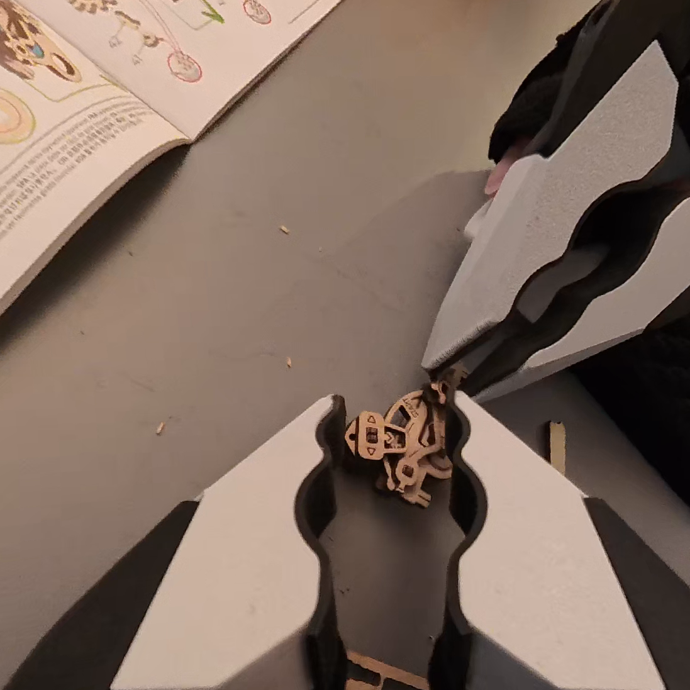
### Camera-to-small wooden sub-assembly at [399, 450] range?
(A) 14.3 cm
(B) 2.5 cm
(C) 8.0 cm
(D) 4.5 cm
A

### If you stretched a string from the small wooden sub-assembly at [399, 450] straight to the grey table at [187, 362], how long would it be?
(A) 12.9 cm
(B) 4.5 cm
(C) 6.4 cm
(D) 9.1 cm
C

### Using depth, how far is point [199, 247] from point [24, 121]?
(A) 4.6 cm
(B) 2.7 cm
A

